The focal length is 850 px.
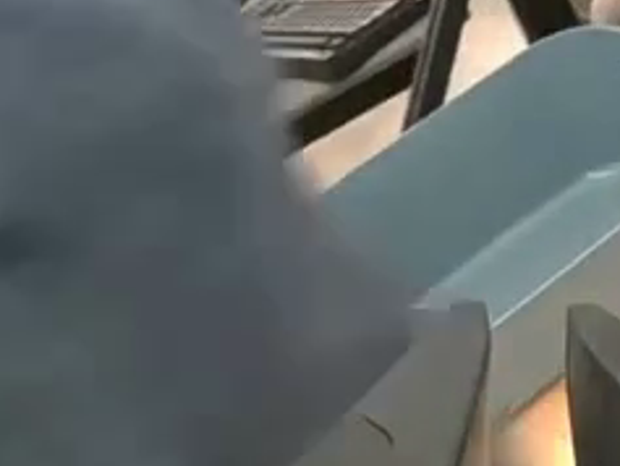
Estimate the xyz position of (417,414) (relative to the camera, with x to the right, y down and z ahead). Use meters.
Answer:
(0.010, 0.016, 0.074)

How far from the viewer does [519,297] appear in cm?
58.3

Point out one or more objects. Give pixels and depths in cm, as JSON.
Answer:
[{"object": "teal bin", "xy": [566, 200], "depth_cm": 63.9}]

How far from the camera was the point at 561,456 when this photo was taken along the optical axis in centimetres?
46.3

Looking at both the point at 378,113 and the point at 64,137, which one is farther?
the point at 378,113

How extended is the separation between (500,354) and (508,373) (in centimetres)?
1.5

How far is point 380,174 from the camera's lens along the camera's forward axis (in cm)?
60.6

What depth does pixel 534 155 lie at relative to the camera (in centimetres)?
63.6

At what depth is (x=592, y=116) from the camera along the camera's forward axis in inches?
24.25

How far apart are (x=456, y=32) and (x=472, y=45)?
0.034 meters

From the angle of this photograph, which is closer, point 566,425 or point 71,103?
point 71,103

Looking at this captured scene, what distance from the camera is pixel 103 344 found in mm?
187

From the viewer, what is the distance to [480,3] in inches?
25.09

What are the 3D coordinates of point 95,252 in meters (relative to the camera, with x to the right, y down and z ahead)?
(-0.044, 0.004, 0.186)

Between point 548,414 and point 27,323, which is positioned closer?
point 27,323

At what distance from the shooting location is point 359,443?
70 mm

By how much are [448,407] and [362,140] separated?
0.832 meters

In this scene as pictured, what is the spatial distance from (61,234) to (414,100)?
0.487 metres
